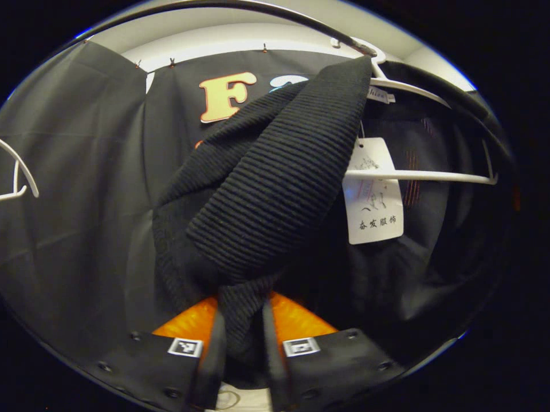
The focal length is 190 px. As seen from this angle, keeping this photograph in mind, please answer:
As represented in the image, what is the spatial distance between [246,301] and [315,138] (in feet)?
0.349

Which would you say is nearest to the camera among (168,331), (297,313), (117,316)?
(168,331)

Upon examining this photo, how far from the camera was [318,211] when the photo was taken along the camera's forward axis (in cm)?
8.6

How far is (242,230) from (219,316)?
0.067 meters

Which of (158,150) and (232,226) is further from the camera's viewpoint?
(158,150)

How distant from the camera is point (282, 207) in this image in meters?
0.081

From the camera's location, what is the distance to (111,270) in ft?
1.429

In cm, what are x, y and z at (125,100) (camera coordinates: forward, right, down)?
(49.9, -67.0, -58.1)

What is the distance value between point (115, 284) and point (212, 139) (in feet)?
2.463

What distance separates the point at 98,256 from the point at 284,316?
727mm

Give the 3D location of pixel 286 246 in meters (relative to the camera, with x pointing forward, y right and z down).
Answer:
(0.086, 0.006, 0.022)

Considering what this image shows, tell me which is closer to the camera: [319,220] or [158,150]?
[319,220]

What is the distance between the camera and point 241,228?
0.260ft

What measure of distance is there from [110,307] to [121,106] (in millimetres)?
1012

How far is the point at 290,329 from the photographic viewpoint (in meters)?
0.080

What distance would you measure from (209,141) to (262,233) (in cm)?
8.4

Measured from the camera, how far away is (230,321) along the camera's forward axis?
86 mm

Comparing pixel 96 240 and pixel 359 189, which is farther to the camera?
pixel 96 240

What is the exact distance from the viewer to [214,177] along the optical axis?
10.8 cm

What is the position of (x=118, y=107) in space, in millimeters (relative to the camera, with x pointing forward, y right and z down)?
(473, -674, -523)

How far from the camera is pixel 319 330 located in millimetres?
79

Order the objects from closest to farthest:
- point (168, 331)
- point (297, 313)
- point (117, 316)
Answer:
point (168, 331)
point (297, 313)
point (117, 316)

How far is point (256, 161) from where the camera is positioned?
3.33 inches
